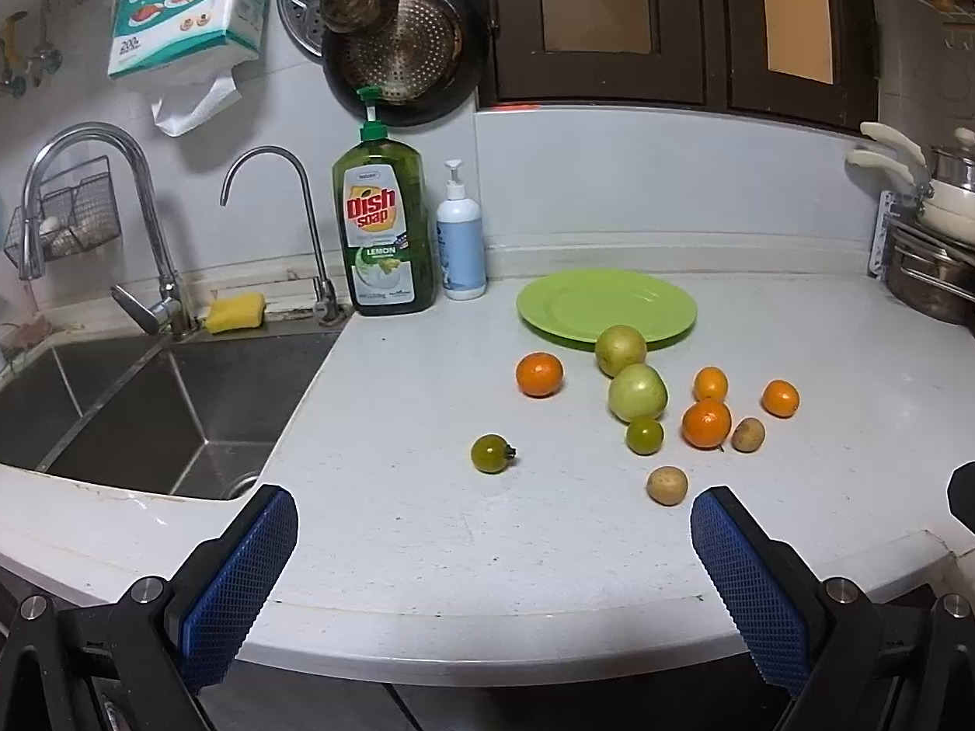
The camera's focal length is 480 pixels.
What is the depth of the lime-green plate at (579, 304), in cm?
59.5
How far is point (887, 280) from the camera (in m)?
0.638
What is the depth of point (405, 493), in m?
0.336
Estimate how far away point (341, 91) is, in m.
0.566
